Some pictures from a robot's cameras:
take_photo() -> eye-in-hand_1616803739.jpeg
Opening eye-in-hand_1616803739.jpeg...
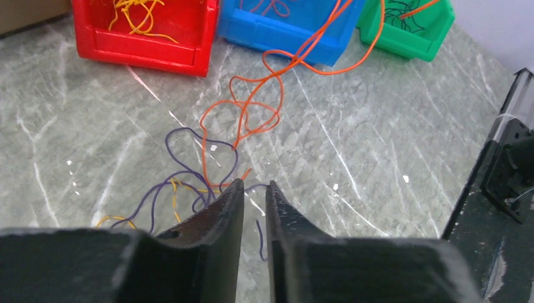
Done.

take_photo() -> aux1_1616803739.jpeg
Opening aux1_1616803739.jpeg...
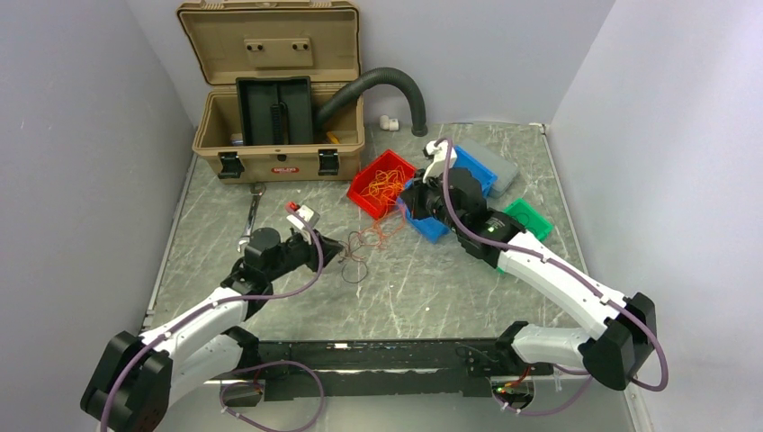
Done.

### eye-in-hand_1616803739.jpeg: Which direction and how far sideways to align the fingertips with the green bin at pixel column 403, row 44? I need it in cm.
21.2 centimeters to the right

